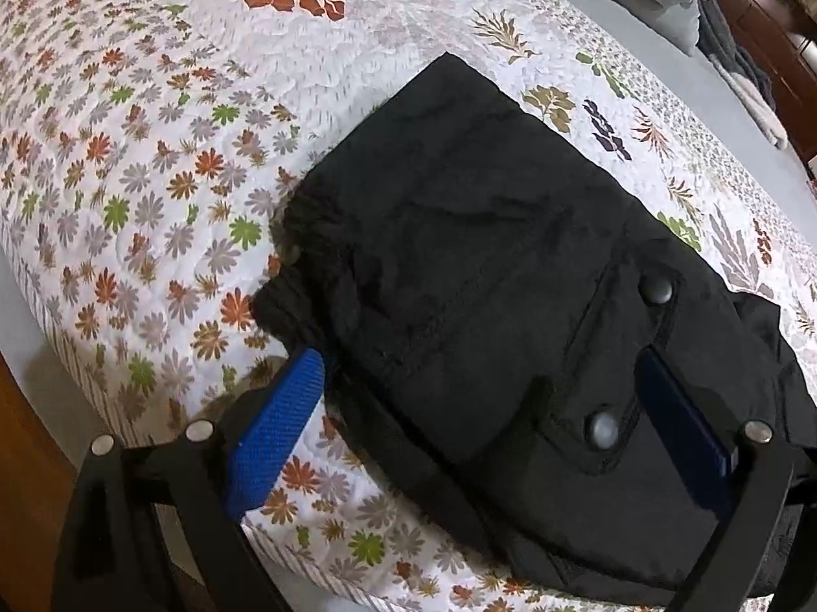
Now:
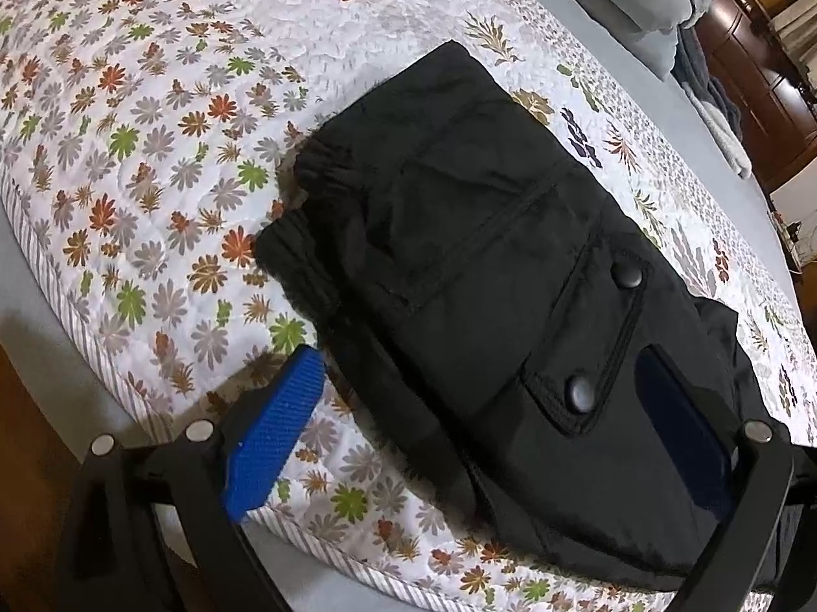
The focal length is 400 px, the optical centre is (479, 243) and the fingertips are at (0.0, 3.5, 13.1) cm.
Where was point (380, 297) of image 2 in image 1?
[375, 360]
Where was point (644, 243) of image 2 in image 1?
[675, 247]
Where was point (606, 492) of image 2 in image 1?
[630, 527]
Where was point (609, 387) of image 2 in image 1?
[637, 417]
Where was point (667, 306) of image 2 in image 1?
[702, 315]
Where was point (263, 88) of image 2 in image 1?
[250, 134]
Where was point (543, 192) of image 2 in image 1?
[558, 213]
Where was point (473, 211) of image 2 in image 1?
[476, 248]
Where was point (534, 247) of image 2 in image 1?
[548, 277]
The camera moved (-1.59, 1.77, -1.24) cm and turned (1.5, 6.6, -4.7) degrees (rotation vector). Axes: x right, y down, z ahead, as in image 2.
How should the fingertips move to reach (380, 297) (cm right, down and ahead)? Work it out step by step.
Match in image 1: (375, 360)
Lens distortion: small
With the camera's turn undone = (375, 360) rotated by (-1.5, -6.6, 4.7) degrees = (313, 365)
Disparity in y = 365 - 297 = 68 px
Pixels from centre = 365 - 243 = 122 px
Depth = (focal length · move down - pixels from centre · move ahead) / disparity = (400 · 1.77 - 122 · (-1.24)) / 68 = (708 - (-151.28)) / 68 = 859.28 / 68 = 12.6 cm
Right of the camera = (x - centre x) · depth / focal length = (380 - 479) · 12.6 / 400 = -3.1 cm
Down from the camera = (y - centre y) · depth / focal length = (297 - 243) · 12.6 / 400 = 1.7 cm
Offset = (right, down, depth) - fingertips = (-3.1, 1.7, 12.6) - (0.0, 3.5, 13.1) = (-3.1, -1.8, -0.5) cm
Would the fingertips close on that exact spot? maybe
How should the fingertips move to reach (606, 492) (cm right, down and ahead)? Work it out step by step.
Match in image 1: (630, 527)
Lens distortion: too large to triangulate
Depth by eye ≈ 13.8 cm
Right of the camera ≈ 5.3 cm
Down from the camera ≈ 10.5 cm
Offset = (right, down, depth) - fingertips = (5.3, 10.5, 13.8) - (0.0, 3.5, 13.1) = (5.3, 7.0, 0.7) cm
Would the fingertips close on that exact spot? no
